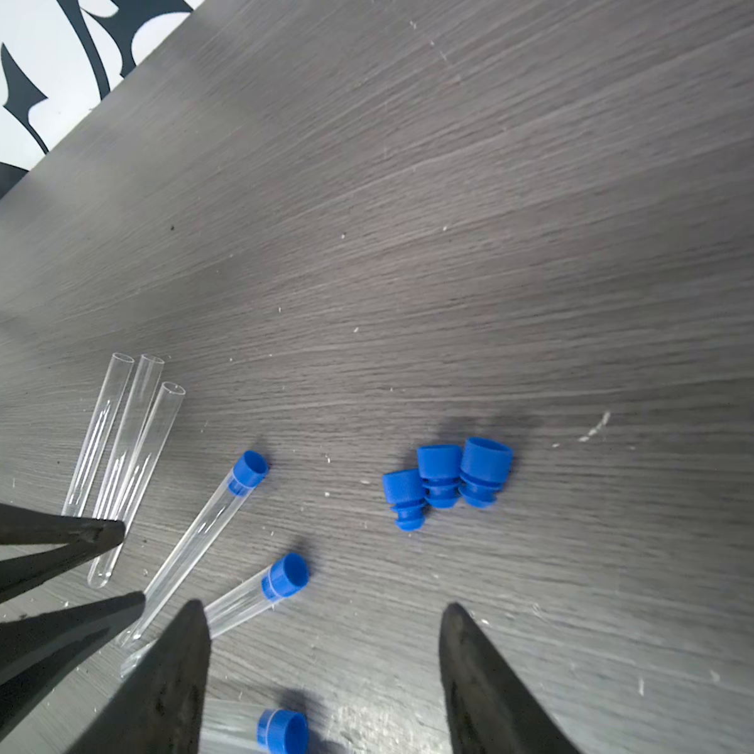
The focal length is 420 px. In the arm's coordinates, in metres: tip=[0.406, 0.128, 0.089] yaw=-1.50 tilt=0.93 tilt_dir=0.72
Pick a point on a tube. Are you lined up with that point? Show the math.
Tube: pixel (120, 365)
Spot straight below the gripper: (475, 571)
Error right in the image ~ -0.287 m
Error up in the image ~ 0.120 m
Image right, in the arm's axes = (cos(yaw), sin(yaw)) = (cos(-1.50), sin(-1.50)) = (0.071, -0.997)
Image up, in the arm's axes = (-sin(yaw), cos(yaw)) = (0.997, 0.071)
Move = error right * image right + error up * image up = -0.287 * (0.071, -0.997) + 0.120 * (0.997, 0.071) = (0.099, 0.295) m
New position = tip + move = (0.406, 0.128) + (0.099, 0.295) = (0.505, 0.423) m
Distance to move = sqrt(0.099**2 + 0.295**2) = 0.311 m
Lined up (within 0.02 m)? 0.311 >= 0.02, so no
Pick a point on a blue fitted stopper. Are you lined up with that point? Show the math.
Blue fitted stopper: pixel (251, 469)
Spot straight below the gripper: (475, 571)
Error right in the image ~ -0.109 m
Error up in the image ~ 0.036 m
Image right, in the arm's axes = (cos(yaw), sin(yaw)) = (cos(-1.50), sin(-1.50)) = (0.071, -0.997)
Image up, in the arm's axes = (-sin(yaw), cos(yaw)) = (0.997, 0.071)
Move = error right * image right + error up * image up = -0.109 * (0.071, -0.997) + 0.036 * (0.997, 0.071) = (0.028, 0.111) m
New position = tip + move = (0.406, 0.128) + (0.028, 0.111) = (0.434, 0.239) m
Distance to move = sqrt(0.028**2 + 0.111**2) = 0.114 m
Lined up (within 0.02 m)? 0.114 >= 0.02, so no
